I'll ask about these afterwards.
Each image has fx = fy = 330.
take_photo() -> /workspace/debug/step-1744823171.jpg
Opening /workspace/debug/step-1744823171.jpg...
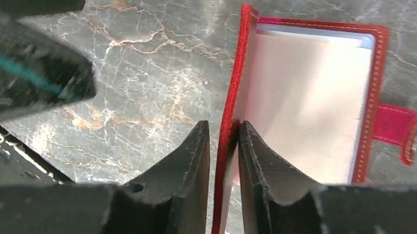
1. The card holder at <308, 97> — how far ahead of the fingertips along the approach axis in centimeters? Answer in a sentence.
Moving straight along its axis, the tool tip reaches the level of the card holder at <308, 97> after 3.0 cm.
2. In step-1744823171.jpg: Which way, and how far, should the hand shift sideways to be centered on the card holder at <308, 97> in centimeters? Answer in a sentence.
Seen from the wrist camera, the card holder at <308, 97> is offset from the fingertips by 4.7 cm right.
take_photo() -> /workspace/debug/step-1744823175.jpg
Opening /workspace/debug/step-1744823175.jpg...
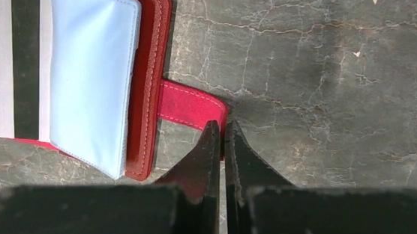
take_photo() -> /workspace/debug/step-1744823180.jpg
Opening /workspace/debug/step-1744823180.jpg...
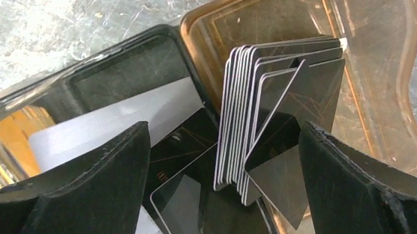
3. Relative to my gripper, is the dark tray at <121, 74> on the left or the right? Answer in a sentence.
Relative to the gripper, the dark tray at <121, 74> is on the left.
